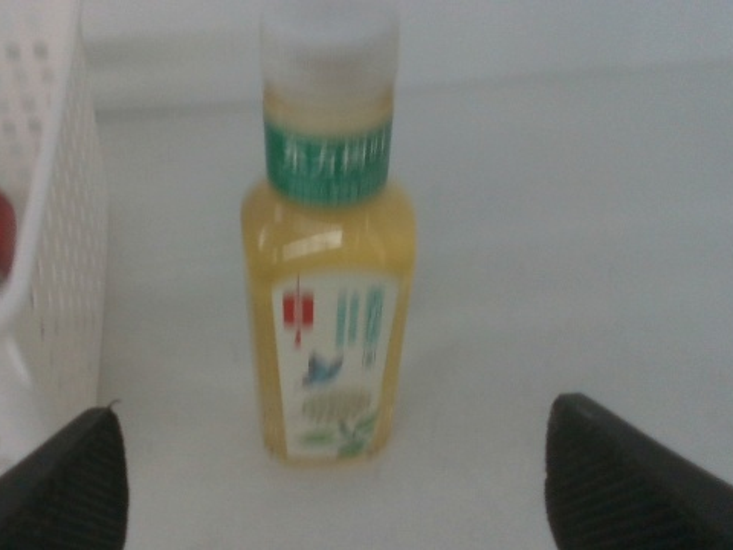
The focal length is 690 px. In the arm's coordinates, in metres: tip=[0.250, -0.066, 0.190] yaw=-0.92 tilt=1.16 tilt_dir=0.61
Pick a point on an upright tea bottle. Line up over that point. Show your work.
Upright tea bottle: pixel (332, 262)
Going straight down, the gripper lands: below the picture
Offset right in the picture ≈ 0.006 m
Offset up in the picture ≈ 0.101 m
Picture right, in the arm's axes = (cos(yaw), sin(yaw)) = (cos(-0.92), sin(-0.92)) = (0.606, -0.796)
Picture up, in the arm's axes = (-sin(yaw), cos(yaw)) = (0.796, 0.606)
Move = offset right × picture right + offset up × picture up = 0.006 × (0.606, -0.796) + 0.101 × (0.796, 0.606) = (0.084, 0.056) m
Target = tip + move = (0.250, -0.066) + (0.084, 0.056) = (0.334, -0.010) m
Distance to move = √(0.084² + 0.056²) = 0.101 m
Lined up to begin with (within 0.02 m)? 0.101 ≥ 0.02, so no
